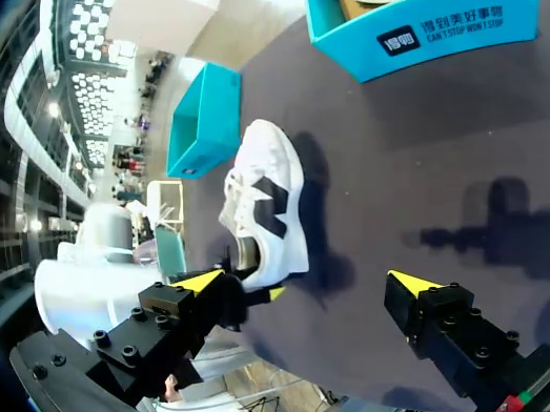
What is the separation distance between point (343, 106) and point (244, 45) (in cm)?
285.6

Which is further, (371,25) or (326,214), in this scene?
(326,214)

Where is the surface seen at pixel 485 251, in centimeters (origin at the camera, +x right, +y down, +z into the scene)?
(27.5, 6.8, 19.0)

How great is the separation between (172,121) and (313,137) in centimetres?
73.2

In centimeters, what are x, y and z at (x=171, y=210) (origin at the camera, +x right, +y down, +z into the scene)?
(-205.1, 11.3, 405.7)

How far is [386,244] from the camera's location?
31.2 centimetres

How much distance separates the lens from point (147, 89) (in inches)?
231.89

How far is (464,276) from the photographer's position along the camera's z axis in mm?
212

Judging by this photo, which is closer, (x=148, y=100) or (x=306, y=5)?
(x=306, y=5)

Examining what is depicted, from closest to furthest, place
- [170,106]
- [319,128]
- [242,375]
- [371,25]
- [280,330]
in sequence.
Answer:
1. [371,25]
2. [319,128]
3. [280,330]
4. [242,375]
5. [170,106]

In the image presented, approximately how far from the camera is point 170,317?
0.071 meters

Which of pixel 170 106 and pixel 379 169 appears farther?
pixel 170 106

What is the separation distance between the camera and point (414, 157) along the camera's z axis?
0.274 m

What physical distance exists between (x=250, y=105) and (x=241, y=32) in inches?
117.77

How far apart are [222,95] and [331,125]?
409mm

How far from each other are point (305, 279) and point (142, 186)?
27.044ft

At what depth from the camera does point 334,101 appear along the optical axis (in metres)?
0.385

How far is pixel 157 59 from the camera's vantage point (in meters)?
5.223

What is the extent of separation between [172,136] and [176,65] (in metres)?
6.545

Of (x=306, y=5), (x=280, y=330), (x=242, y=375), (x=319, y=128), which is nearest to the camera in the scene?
(x=306, y=5)

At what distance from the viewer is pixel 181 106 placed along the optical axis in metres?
0.822

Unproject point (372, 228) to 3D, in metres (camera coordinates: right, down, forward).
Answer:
(0.156, 0.038, 0.331)

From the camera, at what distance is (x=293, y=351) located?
0.471 metres
